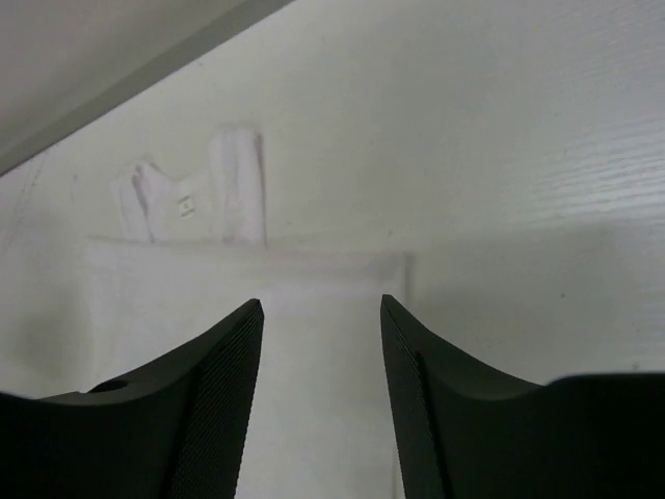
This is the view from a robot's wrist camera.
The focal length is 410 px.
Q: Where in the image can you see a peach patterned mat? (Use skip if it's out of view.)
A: skip
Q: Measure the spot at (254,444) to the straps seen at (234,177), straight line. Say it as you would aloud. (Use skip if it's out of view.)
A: Twenty centimetres.
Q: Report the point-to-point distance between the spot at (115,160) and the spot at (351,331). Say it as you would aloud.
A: Twenty-nine centimetres.
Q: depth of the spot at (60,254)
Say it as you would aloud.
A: Forty-five centimetres.
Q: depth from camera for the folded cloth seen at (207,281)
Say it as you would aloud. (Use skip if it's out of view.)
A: Thirty-two centimetres.
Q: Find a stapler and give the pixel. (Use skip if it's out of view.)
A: skip
